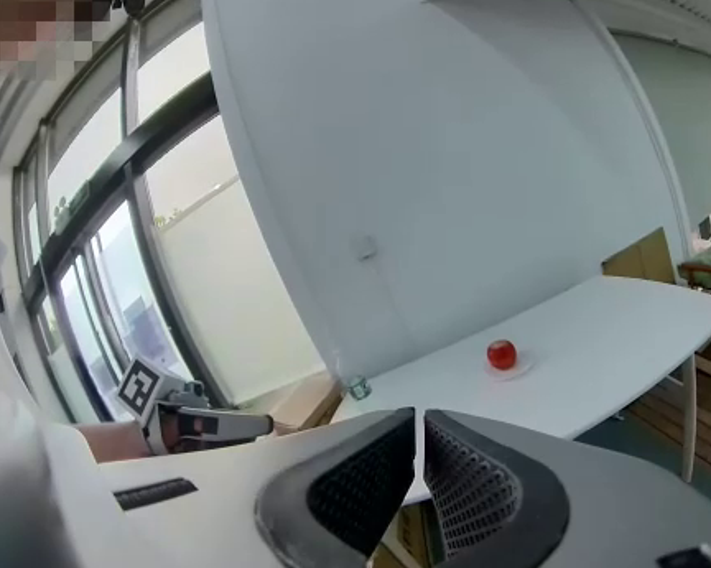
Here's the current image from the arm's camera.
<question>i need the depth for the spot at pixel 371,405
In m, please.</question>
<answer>0.708 m</answer>
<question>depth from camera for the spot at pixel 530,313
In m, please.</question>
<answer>0.748 m</answer>
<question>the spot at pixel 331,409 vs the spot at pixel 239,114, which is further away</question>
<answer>the spot at pixel 239,114</answer>
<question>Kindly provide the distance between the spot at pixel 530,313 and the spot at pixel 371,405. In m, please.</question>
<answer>0.645 m</answer>
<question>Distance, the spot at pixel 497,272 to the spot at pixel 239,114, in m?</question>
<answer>1.379 m</answer>
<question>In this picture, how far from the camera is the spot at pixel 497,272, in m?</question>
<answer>0.924 m</answer>
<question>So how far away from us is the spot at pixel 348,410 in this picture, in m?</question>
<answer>0.793 m</answer>
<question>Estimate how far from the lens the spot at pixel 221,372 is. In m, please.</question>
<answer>1.552 m</answer>
